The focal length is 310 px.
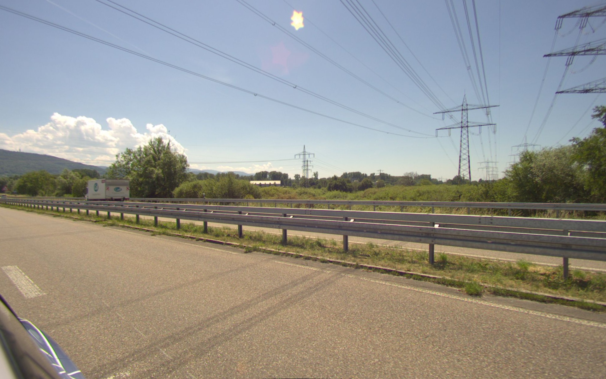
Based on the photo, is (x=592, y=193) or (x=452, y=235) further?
(x=592, y=193)

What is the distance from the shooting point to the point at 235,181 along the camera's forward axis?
50.5m

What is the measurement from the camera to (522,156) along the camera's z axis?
31.7 metres

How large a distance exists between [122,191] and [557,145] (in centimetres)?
4215

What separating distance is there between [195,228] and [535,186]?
31557 mm

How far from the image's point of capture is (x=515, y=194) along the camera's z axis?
30.7 metres

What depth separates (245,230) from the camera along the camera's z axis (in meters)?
11.2

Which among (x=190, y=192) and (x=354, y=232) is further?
(x=190, y=192)

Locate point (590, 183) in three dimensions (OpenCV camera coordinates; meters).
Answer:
(20.05, -0.36, 21.59)

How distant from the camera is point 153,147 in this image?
212ft

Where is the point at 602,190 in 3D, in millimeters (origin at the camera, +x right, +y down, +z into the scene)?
(24278, 158, 25145)

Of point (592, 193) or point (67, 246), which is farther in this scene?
point (592, 193)

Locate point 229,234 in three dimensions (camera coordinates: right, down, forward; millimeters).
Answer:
(-2246, 1464, 10351)

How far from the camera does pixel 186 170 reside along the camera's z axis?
65.7m

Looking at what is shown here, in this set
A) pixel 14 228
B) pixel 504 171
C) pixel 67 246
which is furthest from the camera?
pixel 504 171

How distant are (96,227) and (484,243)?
48.8 ft

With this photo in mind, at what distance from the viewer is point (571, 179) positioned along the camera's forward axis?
25.3 meters

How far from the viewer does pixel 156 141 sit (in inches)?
2602

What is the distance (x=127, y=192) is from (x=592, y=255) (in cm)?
3890

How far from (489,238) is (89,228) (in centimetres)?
1506

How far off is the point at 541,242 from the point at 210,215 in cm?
874

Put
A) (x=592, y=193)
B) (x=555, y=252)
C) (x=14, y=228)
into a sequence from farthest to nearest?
(x=592, y=193) → (x=14, y=228) → (x=555, y=252)

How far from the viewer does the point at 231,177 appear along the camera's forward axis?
165 ft
